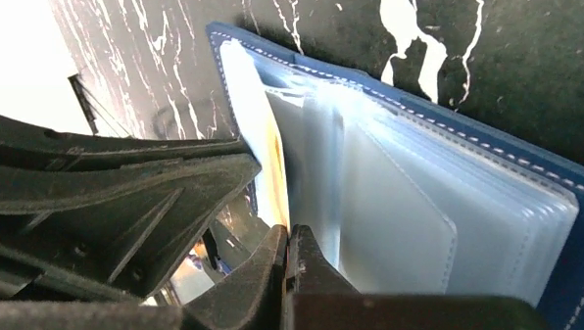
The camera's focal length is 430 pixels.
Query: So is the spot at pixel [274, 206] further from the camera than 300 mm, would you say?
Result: no
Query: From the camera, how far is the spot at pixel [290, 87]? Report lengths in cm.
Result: 14
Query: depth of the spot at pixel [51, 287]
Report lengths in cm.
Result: 16
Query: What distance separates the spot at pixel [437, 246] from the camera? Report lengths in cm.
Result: 11
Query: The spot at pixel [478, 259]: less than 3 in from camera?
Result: no
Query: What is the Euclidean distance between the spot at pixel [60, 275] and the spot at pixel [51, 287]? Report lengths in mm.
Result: 7
